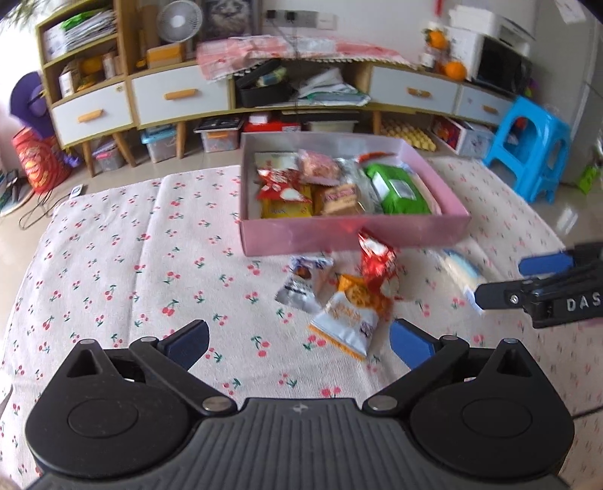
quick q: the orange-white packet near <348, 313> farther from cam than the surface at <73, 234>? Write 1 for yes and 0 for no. 0
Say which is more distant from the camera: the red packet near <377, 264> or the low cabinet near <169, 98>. the low cabinet
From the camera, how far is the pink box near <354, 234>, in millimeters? 265 millimeters
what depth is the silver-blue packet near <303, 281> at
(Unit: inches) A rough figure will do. 9 inches
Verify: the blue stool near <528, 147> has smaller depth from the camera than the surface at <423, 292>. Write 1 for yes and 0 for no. 0
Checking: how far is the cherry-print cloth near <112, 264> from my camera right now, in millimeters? 255 millimeters
